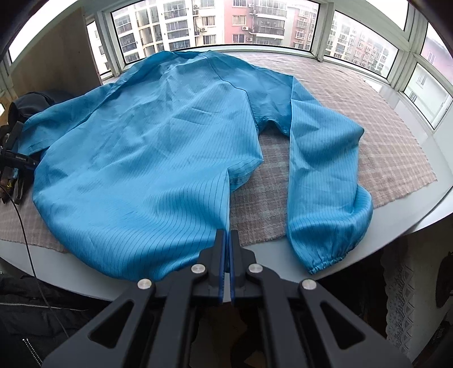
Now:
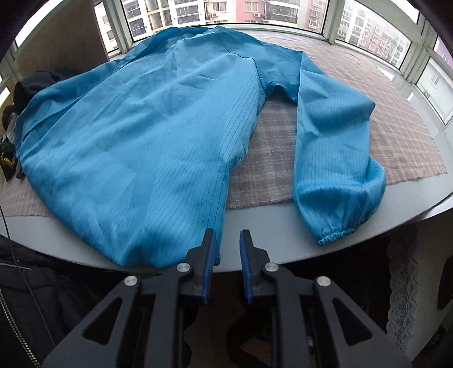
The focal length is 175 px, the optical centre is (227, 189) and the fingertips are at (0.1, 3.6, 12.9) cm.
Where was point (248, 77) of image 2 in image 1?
[241, 111]
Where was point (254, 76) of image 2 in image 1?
[247, 110]
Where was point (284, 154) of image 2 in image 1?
[277, 192]
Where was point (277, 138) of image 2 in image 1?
[270, 176]
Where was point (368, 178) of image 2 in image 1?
[355, 206]
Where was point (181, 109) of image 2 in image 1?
[179, 146]
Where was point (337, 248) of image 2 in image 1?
[328, 273]
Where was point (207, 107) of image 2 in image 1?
[204, 144]
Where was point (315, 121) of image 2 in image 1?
[306, 156]
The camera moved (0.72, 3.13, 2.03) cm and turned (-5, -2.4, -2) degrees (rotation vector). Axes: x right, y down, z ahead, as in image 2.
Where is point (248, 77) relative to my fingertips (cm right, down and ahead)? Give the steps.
In image 1: (241, 111)
Lens distortion: too large to triangulate
Depth by eye ≈ 24.0 cm
Right of the camera ≈ 3.4 cm
Down from the camera ≈ -18.1 cm
Offset = (right, down, depth) - fingertips = (3.4, -18.1, 24.0) - (0.1, 3.6, 12.9) = (3.3, -21.7, 11.1) cm
Between the fingers? no
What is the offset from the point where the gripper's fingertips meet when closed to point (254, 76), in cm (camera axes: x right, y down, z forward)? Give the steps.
In image 1: (247, 110)
Lens distortion: too large to triangulate
Depth by eye ≈ 24.3 cm
Right of the camera ≈ 4.5 cm
Down from the camera ≈ -18.7 cm
Offset = (right, down, depth) - fingertips = (4.5, -18.7, 24.3) - (0.1, 3.6, 12.9) = (4.4, -22.3, 11.4) cm
Between the fingers? no
